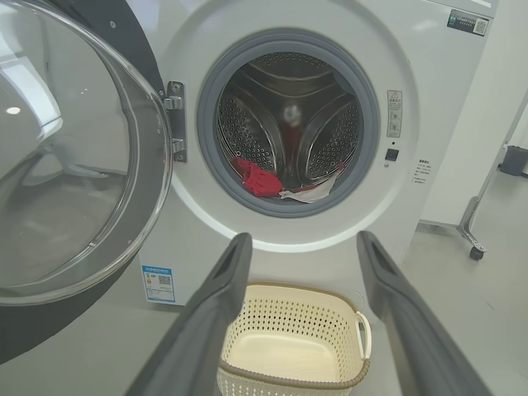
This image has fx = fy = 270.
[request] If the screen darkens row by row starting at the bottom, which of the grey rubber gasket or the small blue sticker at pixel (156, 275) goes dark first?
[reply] the small blue sticker
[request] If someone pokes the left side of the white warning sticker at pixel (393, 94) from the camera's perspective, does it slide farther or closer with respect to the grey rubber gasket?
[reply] farther
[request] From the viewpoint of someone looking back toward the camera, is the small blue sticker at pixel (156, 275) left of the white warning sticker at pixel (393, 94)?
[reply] no
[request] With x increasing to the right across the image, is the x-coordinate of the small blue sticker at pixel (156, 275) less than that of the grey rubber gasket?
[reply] yes
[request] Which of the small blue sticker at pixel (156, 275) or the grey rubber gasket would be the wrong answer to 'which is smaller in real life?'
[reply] the grey rubber gasket
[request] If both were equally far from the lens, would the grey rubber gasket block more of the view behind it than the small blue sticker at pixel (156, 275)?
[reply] yes
